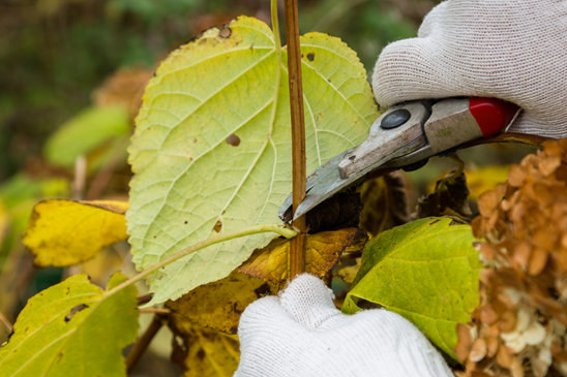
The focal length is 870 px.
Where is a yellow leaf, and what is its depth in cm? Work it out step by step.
Location: (314, 260)
Edge pixels: (240, 271), (364, 237)
Size in the image = sqrt((364 - 240)^2 + (271 - 237)^2) = 129 px
Physical size: about 5.8 cm
Depth = focal length * physical size / size in the image = 870 * 5.8 / 129 = 39.1 cm
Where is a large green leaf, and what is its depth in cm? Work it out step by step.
Location: (232, 145)
Edge pixels: (137, 264), (321, 35)
Size in the image = sqrt((321 - 137)^2 + (264 - 35)^2) = 294 px
Physical size: about 14.0 cm
Depth = focal length * physical size / size in the image = 870 * 14.0 / 294 = 41.4 cm
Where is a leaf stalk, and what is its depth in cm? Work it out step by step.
Location: (204, 245)
Edge pixels: (105, 294), (287, 226)
Size in the image = sqrt((287 - 105)^2 + (294 - 226)^2) = 194 px
Physical size: about 8.5 cm
Depth = focal length * physical size / size in the image = 870 * 8.5 / 194 = 38.1 cm
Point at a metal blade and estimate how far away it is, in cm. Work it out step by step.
Location: (333, 182)
Edge pixels: (278, 211), (421, 138)
Size in the image = sqrt((421 - 278)^2 + (211 - 138)^2) = 161 px
Physical size: about 7.1 cm
Depth = focal length * physical size / size in the image = 870 * 7.1 / 161 = 38.4 cm
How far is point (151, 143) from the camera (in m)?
0.41
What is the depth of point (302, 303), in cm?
37.7
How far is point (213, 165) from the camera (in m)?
0.41
